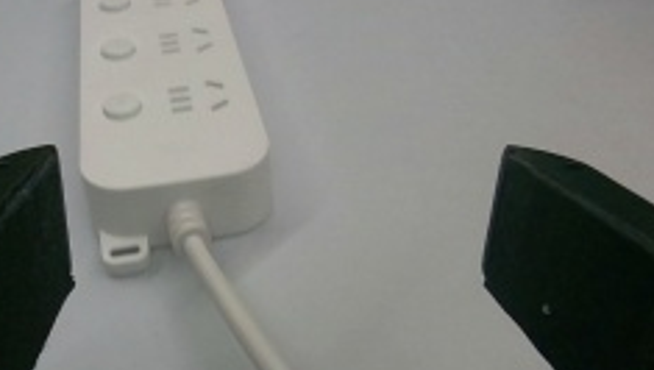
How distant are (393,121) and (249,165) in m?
0.092

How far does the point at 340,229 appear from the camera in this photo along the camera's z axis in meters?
0.228

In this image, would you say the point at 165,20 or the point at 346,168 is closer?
the point at 346,168

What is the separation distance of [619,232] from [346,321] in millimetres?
125

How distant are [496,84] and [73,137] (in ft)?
0.649

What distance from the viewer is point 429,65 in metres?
0.312

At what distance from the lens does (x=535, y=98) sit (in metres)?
0.295

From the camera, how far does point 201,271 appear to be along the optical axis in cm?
18.5

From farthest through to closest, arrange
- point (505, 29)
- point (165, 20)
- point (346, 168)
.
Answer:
1. point (505, 29)
2. point (165, 20)
3. point (346, 168)

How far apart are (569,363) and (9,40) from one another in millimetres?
320

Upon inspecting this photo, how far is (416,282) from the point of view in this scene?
0.212m

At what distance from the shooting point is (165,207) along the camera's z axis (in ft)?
0.662

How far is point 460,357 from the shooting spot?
0.632 ft

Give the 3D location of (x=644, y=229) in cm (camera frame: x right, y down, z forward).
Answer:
(4.0, 0.6, 8.4)

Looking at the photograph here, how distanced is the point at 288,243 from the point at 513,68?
6.27 inches

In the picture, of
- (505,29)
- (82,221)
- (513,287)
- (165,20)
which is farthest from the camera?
(505,29)

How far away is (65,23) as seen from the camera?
32.7cm

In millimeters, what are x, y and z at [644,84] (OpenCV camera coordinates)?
(146, -46, 307)

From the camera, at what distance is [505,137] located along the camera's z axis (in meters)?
0.274

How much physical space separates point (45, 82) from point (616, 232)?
27.3cm

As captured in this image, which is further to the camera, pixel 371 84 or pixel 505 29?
pixel 505 29

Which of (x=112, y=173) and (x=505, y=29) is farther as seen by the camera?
(x=505, y=29)

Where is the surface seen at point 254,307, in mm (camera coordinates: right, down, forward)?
(-25, 41, 200)
